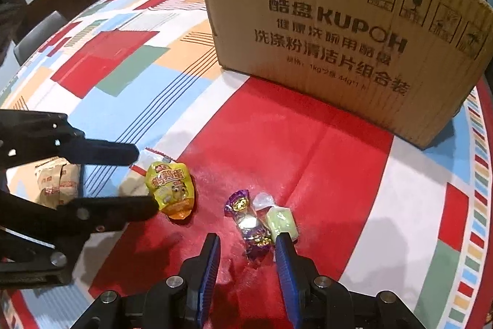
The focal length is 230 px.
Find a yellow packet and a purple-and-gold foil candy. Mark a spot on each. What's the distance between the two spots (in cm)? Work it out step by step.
Yellow packet: at (168, 181), depth ≈ 15.9 cm
Purple-and-gold foil candy: at (255, 234), depth ≈ 13.7 cm
Offset across the image ≈ 7.1 cm
Depth offset = 15.9 - 13.7 = 2.2 cm
Distance = √(offset across the image² + depth offset²) = √(7.1² + 2.2²) = 7.4 cm
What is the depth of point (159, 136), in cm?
20.2
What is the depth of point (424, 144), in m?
0.16
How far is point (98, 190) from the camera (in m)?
0.18
